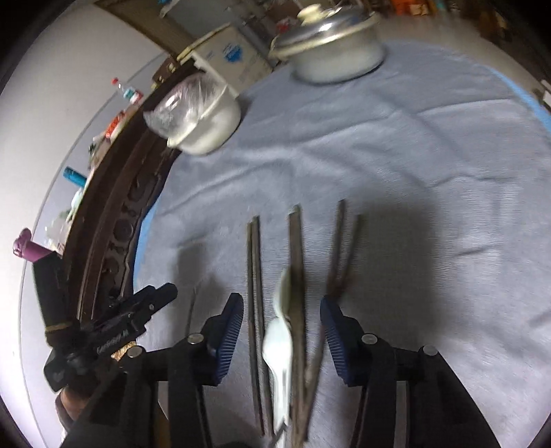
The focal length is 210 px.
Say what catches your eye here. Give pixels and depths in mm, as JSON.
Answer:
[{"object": "chopsticks", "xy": [259, 296], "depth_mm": 213}, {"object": "white spoon", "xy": [279, 345], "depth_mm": 172}]

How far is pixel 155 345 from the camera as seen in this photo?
0.286 metres

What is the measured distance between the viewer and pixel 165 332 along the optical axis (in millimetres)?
282

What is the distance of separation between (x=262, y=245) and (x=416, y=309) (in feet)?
0.555

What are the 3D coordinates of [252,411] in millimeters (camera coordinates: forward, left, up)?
(166, 27, -173)

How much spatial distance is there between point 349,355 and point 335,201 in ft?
0.528

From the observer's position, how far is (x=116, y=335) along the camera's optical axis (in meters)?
0.114

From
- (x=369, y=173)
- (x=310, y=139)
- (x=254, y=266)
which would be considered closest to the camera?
(x=369, y=173)

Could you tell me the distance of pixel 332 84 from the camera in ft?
0.936

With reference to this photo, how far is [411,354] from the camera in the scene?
0.069 metres

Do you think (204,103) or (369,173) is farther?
(204,103)

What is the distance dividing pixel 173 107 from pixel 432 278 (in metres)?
0.455

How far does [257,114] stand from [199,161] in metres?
0.163

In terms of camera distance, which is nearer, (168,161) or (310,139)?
(310,139)

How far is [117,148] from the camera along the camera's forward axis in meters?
0.391

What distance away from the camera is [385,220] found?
0.560ft

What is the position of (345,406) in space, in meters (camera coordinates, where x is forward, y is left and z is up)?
(0.129, -0.054, -0.134)

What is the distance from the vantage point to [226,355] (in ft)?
0.265
